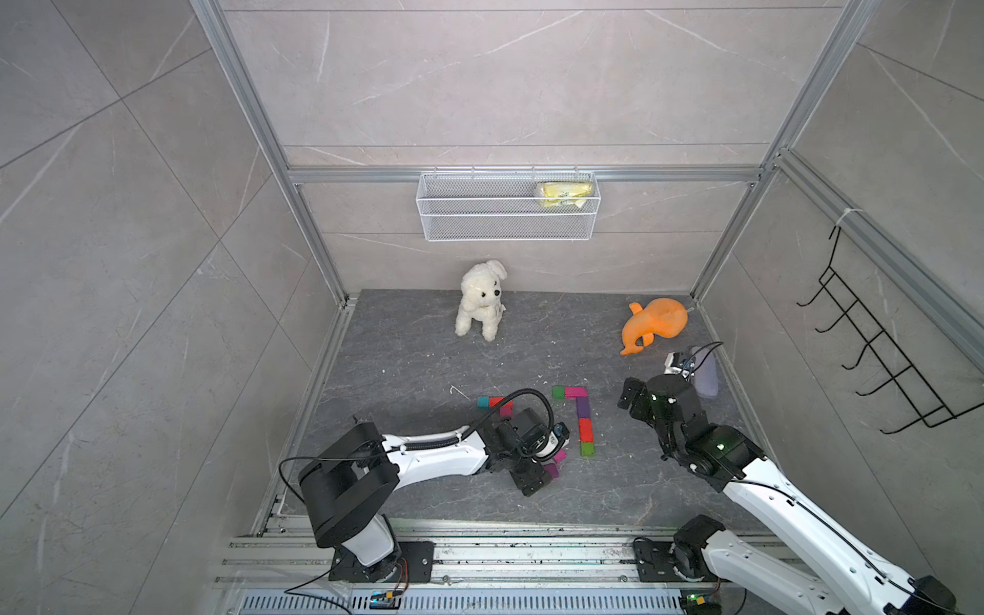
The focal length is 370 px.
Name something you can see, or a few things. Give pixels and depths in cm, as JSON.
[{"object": "orange toy watering can", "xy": [663, 318], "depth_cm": 108.2}, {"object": "white plush dog", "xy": [481, 293], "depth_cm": 98.7}, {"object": "white wire mesh basket", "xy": [452, 198], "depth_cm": 93.8}, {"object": "yellow packet in basket", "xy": [555, 193], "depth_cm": 86.8}, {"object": "black wire hook rack", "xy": [929, 408], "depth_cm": 60.1}]
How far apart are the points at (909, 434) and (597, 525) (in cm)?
57.0
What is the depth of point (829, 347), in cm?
79.5
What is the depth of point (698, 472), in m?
0.531
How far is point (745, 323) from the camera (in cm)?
106.4
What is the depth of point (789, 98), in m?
0.823
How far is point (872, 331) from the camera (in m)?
0.693
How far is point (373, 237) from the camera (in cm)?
110.0
